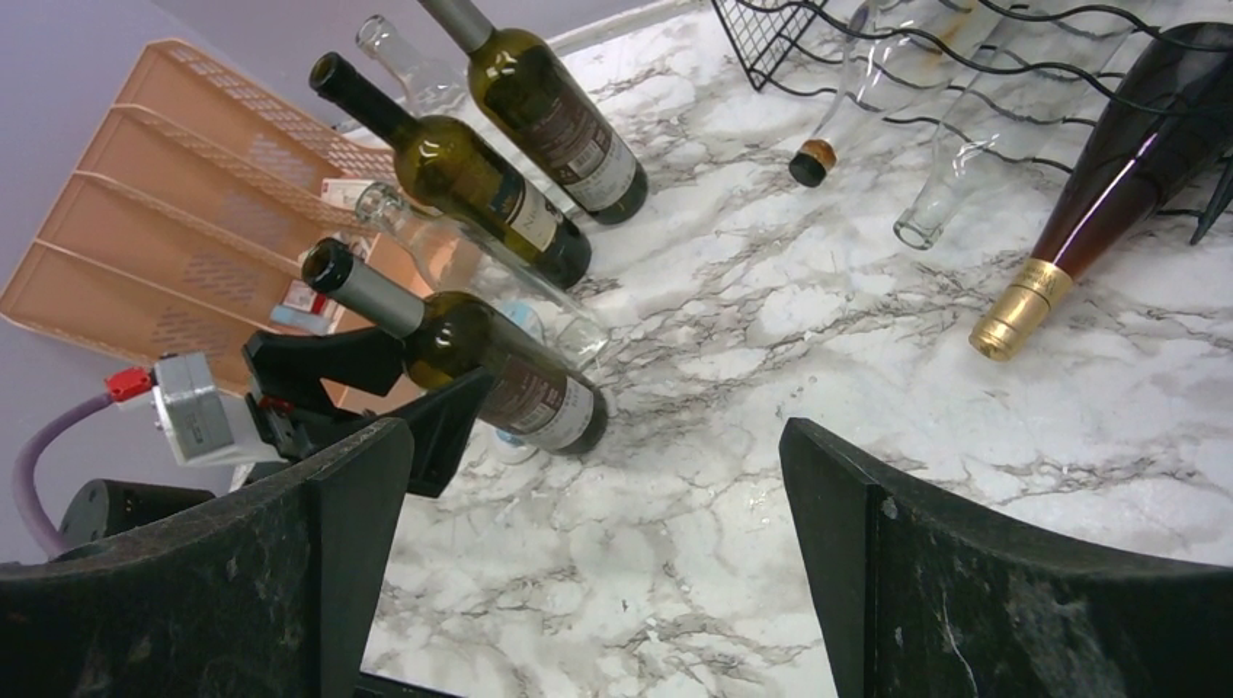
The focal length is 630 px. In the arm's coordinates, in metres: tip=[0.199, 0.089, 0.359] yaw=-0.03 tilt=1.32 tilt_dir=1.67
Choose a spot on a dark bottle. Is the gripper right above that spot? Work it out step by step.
Dark bottle: at (455, 175)
Spot straight below the gripper: (856, 561)
Gap right in the picture ≈ -0.220 m
Gap up in the picture ≈ 0.280 m
Picture right, in the arm's axes = (cos(yaw), sin(yaw)) = (cos(-0.03), sin(-0.03)) = (1.000, -0.030)
Picture up, in the arm's axes = (-sin(yaw), cos(yaw)) = (0.030, 1.000)
Move = gap right × picture right + gap up × picture up = -0.220 × (1.000, -0.030) + 0.280 × (0.030, 1.000) = (-0.212, 0.287) m
New position = tip + move = (0.199, 0.089) + (-0.212, 0.287) = (-0.013, 0.376) m
Length of the move = √((-0.212)² + 0.287²) = 0.357 m
Lined up (within 0.02 m)? 0.357 ≥ 0.02, so no
